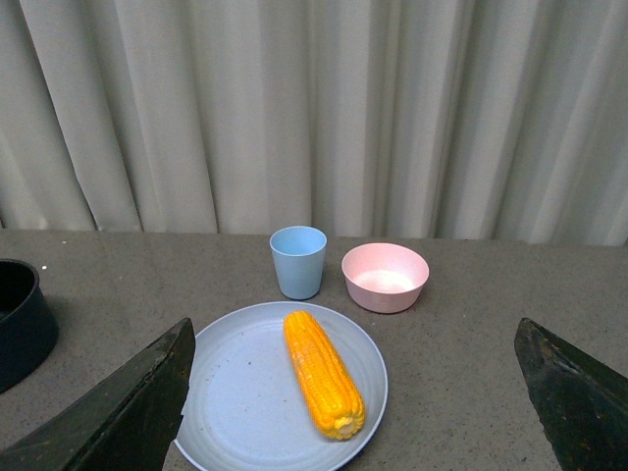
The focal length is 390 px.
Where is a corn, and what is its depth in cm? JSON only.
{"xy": [323, 373], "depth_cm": 37.8}
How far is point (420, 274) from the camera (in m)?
0.543
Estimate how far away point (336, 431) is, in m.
0.350
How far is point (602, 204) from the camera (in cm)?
66.6
